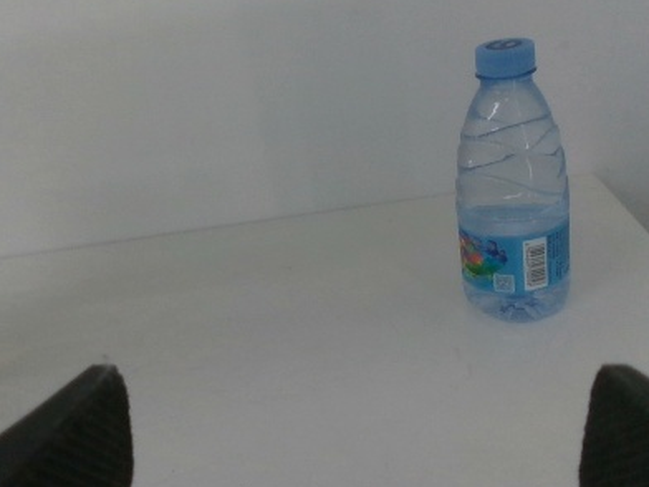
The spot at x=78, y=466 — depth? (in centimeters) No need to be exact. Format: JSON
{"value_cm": 10}
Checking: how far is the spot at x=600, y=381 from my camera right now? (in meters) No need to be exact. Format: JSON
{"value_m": 0.11}
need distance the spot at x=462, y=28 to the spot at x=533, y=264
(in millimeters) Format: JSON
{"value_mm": 231}
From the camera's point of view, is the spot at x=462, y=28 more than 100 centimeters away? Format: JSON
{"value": false}
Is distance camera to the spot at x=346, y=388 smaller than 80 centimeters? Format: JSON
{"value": true}
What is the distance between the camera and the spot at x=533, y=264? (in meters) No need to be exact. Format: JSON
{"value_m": 0.43}
